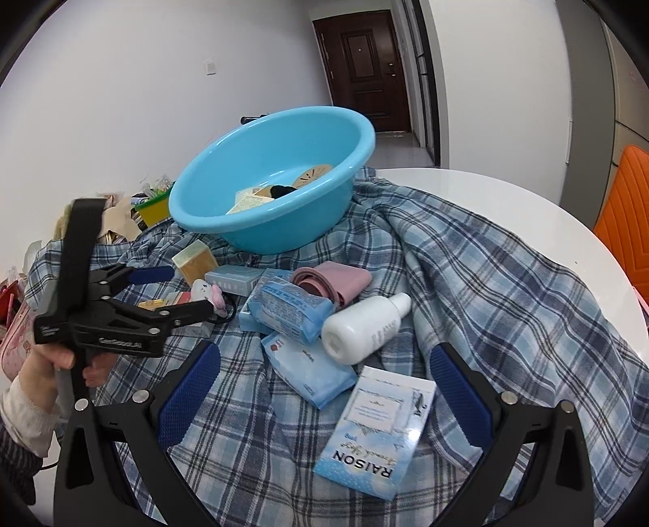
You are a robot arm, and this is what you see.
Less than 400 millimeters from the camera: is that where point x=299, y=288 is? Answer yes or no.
Yes
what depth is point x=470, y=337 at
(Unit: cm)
18.3 centimeters
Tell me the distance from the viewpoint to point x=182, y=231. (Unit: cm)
48.5 centimeters
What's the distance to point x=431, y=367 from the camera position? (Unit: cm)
10.1 centimeters
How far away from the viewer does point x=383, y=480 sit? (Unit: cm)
10.8 centimeters
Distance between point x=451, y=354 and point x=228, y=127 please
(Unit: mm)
1594 millimeters
